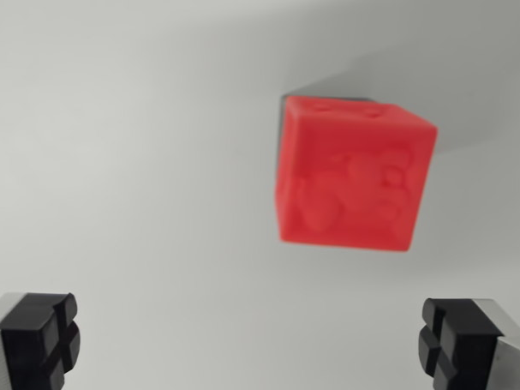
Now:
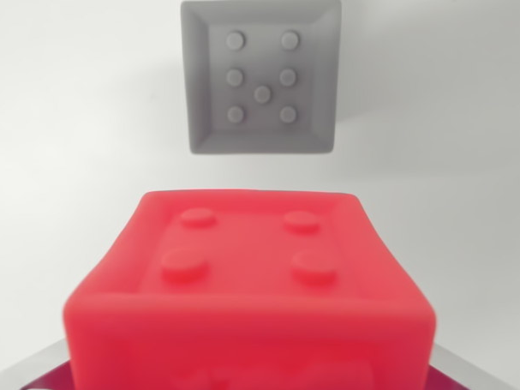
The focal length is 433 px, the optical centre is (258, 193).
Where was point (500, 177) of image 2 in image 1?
[494, 223]
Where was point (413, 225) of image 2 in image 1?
[426, 256]
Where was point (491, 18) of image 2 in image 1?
[495, 110]
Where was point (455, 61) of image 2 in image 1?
[467, 138]
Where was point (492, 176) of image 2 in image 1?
[488, 222]
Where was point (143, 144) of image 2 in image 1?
[228, 185]
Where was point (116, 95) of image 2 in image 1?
[212, 149]
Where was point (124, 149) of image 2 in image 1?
[213, 188]
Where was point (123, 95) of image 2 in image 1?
[217, 149]
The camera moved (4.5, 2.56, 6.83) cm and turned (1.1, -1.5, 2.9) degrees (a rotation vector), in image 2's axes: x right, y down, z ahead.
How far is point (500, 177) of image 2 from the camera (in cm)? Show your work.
In image 1: (494, 223)
Lens distortion: small
With the camera's turn undone = (494, 223) rotated by (-1.1, 1.5, -2.9) degrees = (511, 219)
Shift in y = 219 − 177 = 42 px
Pixels from centre = 219 − 193 = 26 px
Depth = (focal length × move down − pixels from centre × move ahead) / shift = (433 × 2.56 − 26 × 6.83) / 42 = (1108.48 − 177.58) / 42 = 930.9 / 42 = 22.2 cm
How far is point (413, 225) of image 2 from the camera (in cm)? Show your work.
In image 1: (426, 256)
Lens distortion: small
With the camera's turn undone = (426, 256) rotated by (-1.1, 1.5, -2.9) degrees = (443, 256)
Shift in y = 256 − 225 = 31 px
Pixels from centre = 256 − 193 = 63 px
Depth = (focal length × move down − pixels from centre × move ahead) / shift = (433 × 2.56 − 63 × 6.83) / 31 = (1108.48 − 430.29) / 31 = 678.19 / 31 = 21.9 cm
